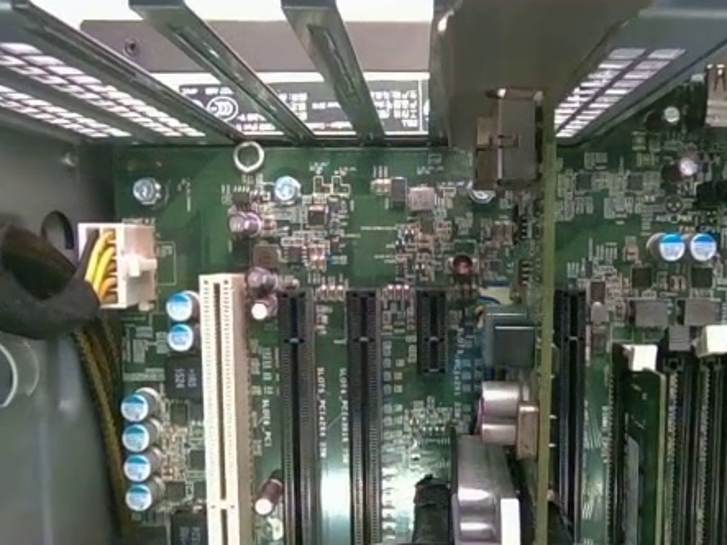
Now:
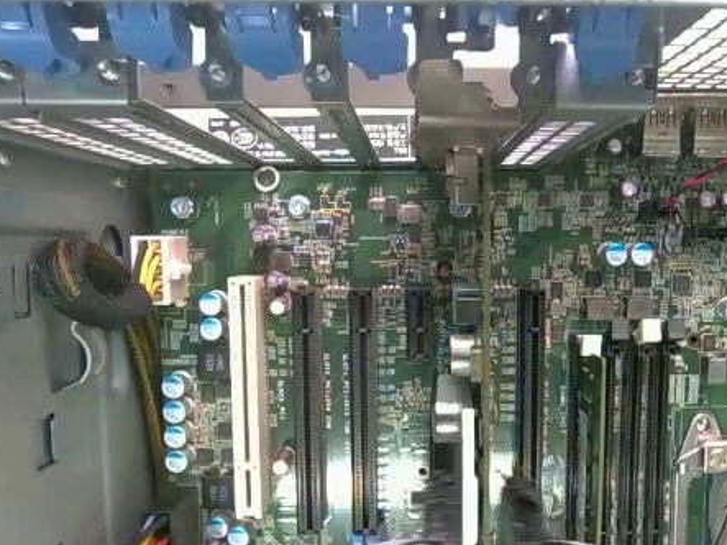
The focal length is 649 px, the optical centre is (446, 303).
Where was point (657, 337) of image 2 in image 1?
[724, 347]
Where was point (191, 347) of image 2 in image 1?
[158, 359]
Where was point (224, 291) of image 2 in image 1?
[195, 291]
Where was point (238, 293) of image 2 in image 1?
[212, 293]
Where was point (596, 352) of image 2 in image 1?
[650, 365]
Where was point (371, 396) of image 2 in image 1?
[374, 418]
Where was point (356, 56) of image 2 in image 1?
out of view
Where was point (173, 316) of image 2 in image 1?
[136, 322]
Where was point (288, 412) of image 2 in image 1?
[274, 438]
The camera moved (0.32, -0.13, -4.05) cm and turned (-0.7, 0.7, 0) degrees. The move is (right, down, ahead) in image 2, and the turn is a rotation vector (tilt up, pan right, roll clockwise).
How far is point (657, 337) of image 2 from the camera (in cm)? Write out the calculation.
In image 1: (724, 347)
Lens distortion: small
Corrected for the turn = (724, 347) rotated by (0.7, -0.7, 0) degrees = (714, 339)
Disparity in x = 714 − 657 = 57 px
Pixels from centre = 714 − 446 = 268 px
Depth = (focal length × move right − pixels from centre × move ahead) ÷ disparity = (649 × 0.32 − 268 × (-4.05)) ÷ 57 = (207.68 − (-1085.4)) ÷ 57 = 1293.08 ÷ 57 = 22.7 cm
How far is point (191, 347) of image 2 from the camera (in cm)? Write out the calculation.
In image 1: (158, 359)
Lens distortion: small
Corrected for the turn = (158, 359) rotated by (0.7, -0.7, 0) degrees = (149, 351)
Disparity in x = 149 − 191 = -42 px
Pixels from centre = 149 − 446 = -297 px
Depth = (focal length × move right − pixels from centre × move ahead) ÷ disparity = (649 × 0.32 − (-297) × (-4.05)) ÷ (-42) = (207.68 − 1202.85) ÷ (-42) = -995.17 ÷ (-42) = 23.7 cm
